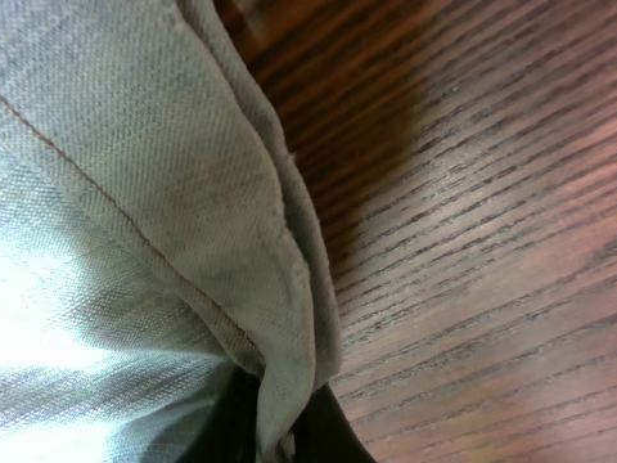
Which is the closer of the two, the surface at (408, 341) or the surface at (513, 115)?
The surface at (513, 115).
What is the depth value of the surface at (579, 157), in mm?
Approx. 73 mm.
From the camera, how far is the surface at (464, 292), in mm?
Approx. 87 mm.
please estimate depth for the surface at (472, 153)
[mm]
Approx. 72 mm.
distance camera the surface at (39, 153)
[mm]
Approx. 69 mm.
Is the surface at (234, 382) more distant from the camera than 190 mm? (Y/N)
N.
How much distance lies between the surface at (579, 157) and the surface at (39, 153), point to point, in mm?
Approx. 92 mm.
